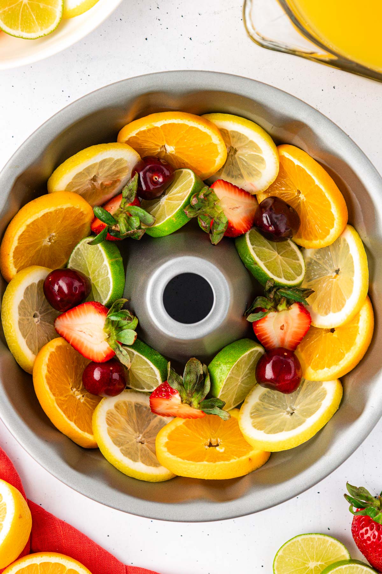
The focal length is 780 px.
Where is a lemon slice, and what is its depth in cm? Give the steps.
Location: (288, 414)
Edge pixels: (241, 430), (342, 395)
Span in pixels = √((342 - 241)² + (430 - 395)²) = 107 px
Real span ≈ 6.2 cm
Distance = focal length · real span / span in pixels = 780 · 6.2 / 107 = 45.2 cm
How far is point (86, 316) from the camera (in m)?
0.446
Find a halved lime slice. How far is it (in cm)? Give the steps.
Location: (235, 371)
Edge pixels: (224, 408), (248, 338)
Span in pixels = √((248 - 224)² + (408 - 338)²) = 74 px
Real span ≈ 4.3 cm
Distance = focal length · real span / span in pixels = 780 · 4.3 / 74 = 45.3 cm
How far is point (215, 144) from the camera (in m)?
0.440
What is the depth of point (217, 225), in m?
0.448
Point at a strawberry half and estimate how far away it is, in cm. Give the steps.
Location: (98, 330)
Edge pixels: (54, 322), (136, 337)
Span in pixels = √((136 - 54)² + (337 - 322)²) = 83 px
Real span ≈ 4.8 cm
Distance = focal length · real span / span in pixels = 780 · 4.8 / 83 = 45.1 cm
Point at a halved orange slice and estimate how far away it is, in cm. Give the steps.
Location: (177, 141)
Edge pixels: (122, 127), (225, 154)
Span in pixels = √((225 - 122)² + (154 - 127)²) = 106 px
Real span ≈ 6.1 cm
Distance = focal length · real span / span in pixels = 780 · 6.1 / 106 = 44.9 cm
